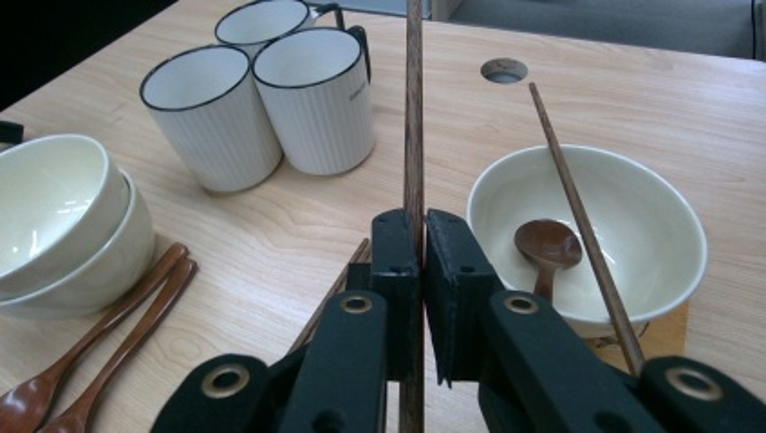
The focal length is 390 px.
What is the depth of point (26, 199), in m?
0.28
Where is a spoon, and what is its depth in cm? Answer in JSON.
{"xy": [546, 248], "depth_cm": 24.7}
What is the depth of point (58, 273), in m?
0.23
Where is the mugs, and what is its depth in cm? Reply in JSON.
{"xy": [261, 89], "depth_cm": 29.3}
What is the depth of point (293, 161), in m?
0.34
